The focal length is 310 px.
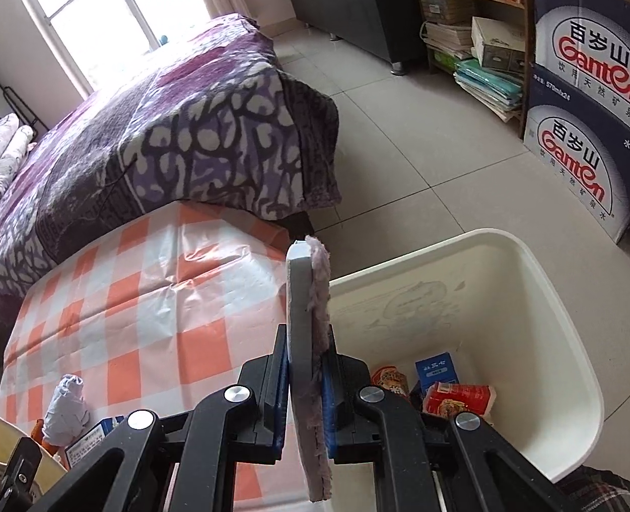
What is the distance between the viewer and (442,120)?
774 mm

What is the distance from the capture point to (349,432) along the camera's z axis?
6.8cm

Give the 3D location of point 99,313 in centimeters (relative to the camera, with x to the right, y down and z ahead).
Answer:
(-27.4, 7.3, 32.3)

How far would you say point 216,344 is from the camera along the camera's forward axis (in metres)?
0.265

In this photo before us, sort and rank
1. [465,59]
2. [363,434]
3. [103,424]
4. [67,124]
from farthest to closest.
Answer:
[67,124]
[465,59]
[103,424]
[363,434]

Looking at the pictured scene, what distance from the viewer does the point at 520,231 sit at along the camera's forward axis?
1.707 ft

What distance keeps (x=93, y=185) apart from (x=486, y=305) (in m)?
0.602

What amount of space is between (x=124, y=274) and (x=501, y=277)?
444 mm

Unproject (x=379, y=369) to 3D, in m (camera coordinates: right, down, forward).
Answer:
(0.091, 0.158, 0.407)

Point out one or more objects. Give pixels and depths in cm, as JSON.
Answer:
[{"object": "white bin", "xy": [553, 323], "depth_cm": 19.7}]

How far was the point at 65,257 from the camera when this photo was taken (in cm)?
45.8

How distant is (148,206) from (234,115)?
0.200 metres

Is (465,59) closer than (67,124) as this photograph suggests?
Yes

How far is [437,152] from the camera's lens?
0.703m

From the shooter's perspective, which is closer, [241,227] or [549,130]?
[241,227]

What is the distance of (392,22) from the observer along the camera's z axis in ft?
2.597

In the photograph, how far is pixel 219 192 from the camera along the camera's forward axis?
0.449 metres

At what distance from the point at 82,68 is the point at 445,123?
267.1 centimetres
